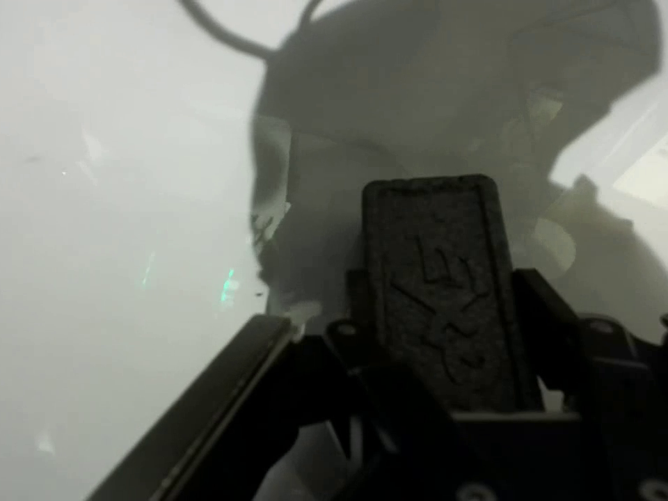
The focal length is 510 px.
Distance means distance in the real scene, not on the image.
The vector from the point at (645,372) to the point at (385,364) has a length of 2.0 inches.
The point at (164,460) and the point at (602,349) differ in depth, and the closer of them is the point at (164,460).
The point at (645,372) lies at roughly 3.9 inches from the camera.
